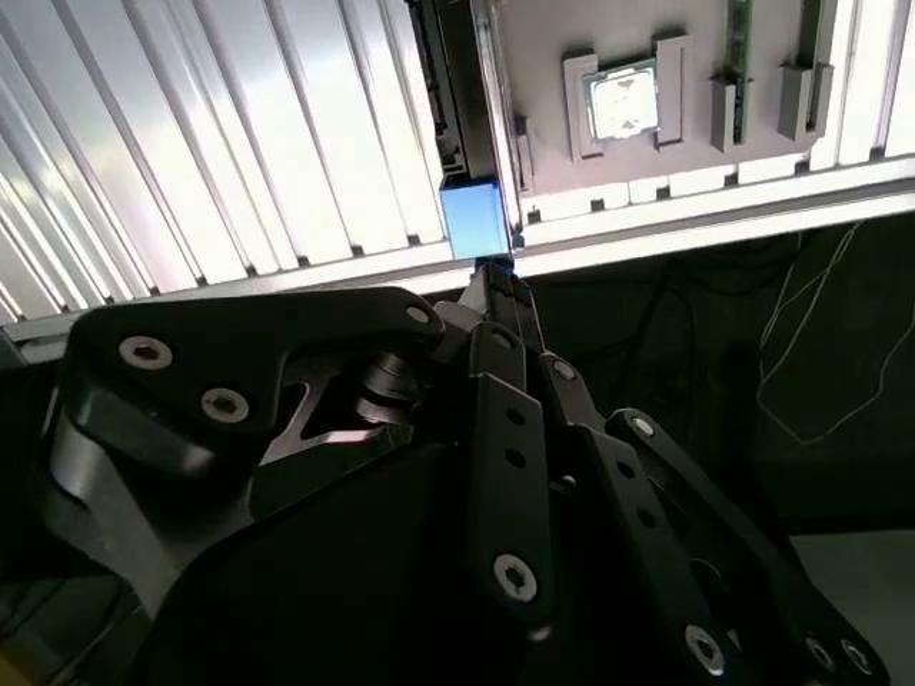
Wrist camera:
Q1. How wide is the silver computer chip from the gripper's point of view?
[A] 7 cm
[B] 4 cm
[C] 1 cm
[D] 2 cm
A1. [B] 4 cm

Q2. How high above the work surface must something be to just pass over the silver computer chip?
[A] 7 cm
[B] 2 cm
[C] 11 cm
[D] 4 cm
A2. [B] 2 cm

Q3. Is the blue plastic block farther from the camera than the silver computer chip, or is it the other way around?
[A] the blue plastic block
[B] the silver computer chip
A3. [B] the silver computer chip

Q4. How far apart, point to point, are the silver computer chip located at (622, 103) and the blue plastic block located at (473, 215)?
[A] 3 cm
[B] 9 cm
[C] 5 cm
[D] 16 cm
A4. [D] 16 cm

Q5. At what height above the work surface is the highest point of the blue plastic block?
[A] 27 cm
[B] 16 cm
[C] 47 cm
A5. [B] 16 cm

